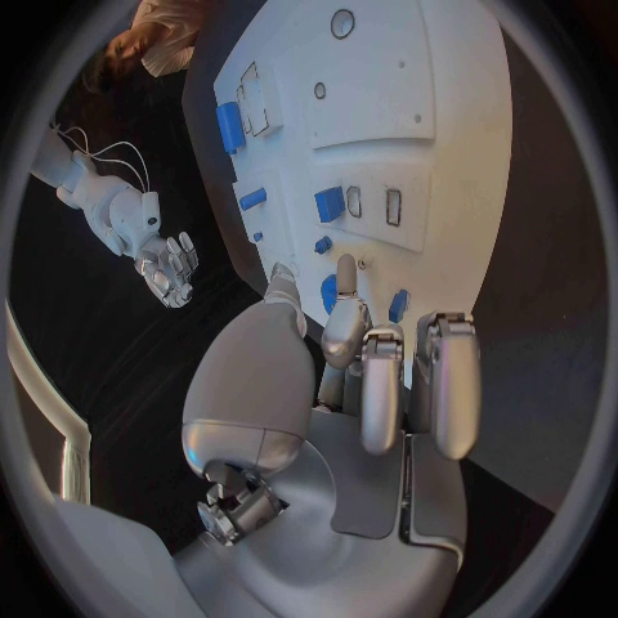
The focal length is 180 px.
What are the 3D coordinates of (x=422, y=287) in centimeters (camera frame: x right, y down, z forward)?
(9.8, -1.5, 13.8)

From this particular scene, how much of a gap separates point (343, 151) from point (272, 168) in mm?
117

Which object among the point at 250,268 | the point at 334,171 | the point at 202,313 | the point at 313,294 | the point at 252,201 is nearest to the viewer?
the point at 334,171

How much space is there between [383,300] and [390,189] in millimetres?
97

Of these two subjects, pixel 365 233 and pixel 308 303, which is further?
pixel 308 303

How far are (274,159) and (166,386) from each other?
104.3cm

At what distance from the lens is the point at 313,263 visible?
24.5 cm

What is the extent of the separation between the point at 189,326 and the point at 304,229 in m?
1.074

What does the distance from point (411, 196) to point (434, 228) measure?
26 mm

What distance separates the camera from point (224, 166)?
0.308 m

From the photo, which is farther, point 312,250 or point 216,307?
point 216,307

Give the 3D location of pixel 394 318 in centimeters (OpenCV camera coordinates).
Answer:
(7.3, 0.7, 14.7)

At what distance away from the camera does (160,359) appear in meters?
0.832

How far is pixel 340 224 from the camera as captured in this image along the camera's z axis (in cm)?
16.6

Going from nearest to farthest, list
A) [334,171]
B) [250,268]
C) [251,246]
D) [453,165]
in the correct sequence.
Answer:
[453,165] → [334,171] → [251,246] → [250,268]

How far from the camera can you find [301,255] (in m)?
0.258

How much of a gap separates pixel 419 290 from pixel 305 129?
0.540 ft

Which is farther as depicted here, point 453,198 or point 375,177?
point 375,177

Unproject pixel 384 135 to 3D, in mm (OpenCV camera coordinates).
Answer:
(49, -95, 92)

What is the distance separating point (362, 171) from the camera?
0.397ft

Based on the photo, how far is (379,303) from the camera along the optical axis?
0.622 ft

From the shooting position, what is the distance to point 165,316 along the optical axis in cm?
92.5

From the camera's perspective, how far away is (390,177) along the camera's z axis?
107 millimetres
